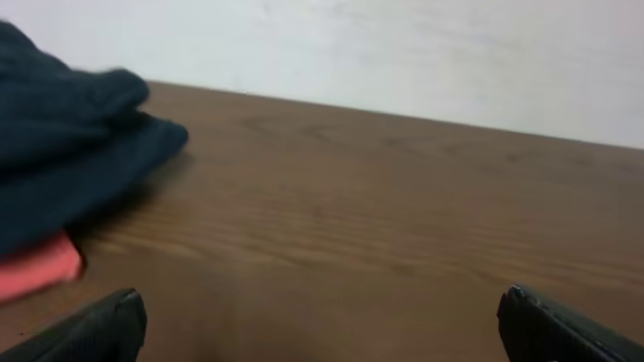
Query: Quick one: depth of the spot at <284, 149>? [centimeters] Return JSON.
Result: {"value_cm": 47.8}
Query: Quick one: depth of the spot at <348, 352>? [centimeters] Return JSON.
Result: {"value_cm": 26.6}
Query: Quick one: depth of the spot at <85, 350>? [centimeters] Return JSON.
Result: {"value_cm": 7.2}
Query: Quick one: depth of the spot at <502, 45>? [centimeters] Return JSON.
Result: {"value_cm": 57.8}
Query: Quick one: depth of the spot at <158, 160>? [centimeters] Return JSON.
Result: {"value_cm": 33.5}
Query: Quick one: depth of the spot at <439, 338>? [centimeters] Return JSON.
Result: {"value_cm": 28.9}
